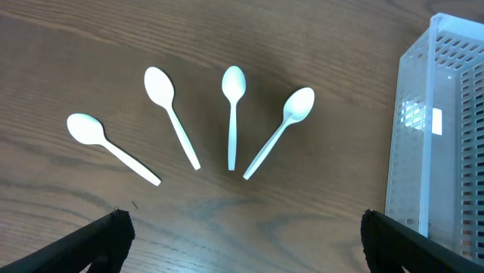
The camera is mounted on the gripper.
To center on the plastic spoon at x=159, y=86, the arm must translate left.
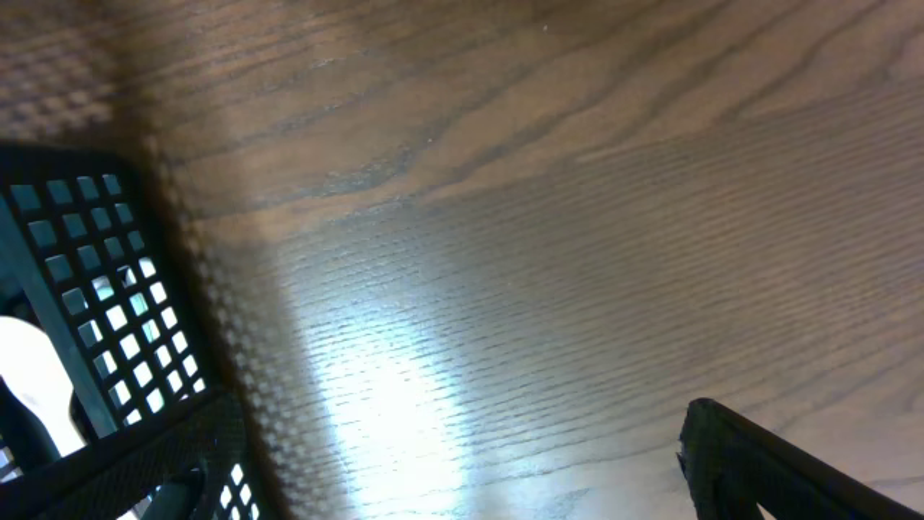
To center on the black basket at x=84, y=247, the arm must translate left.
